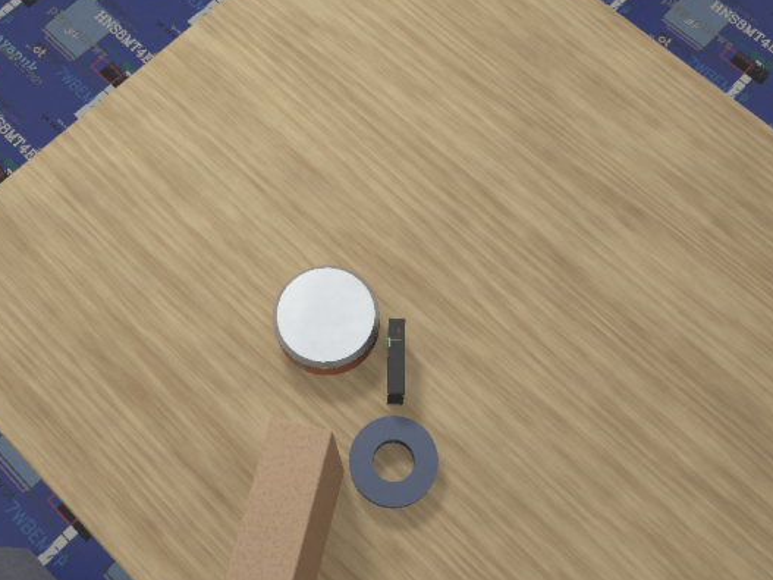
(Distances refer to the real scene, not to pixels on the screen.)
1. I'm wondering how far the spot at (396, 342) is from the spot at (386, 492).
11.3cm
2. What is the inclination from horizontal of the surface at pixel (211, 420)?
0°
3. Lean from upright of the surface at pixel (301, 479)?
90°
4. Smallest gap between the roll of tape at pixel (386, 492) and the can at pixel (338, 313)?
4.7cm
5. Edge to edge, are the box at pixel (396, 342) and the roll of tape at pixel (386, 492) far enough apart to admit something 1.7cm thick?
nope
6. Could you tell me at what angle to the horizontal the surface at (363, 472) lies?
0°
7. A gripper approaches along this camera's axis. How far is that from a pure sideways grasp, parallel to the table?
72°
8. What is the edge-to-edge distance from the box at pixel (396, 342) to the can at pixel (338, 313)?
0.7cm
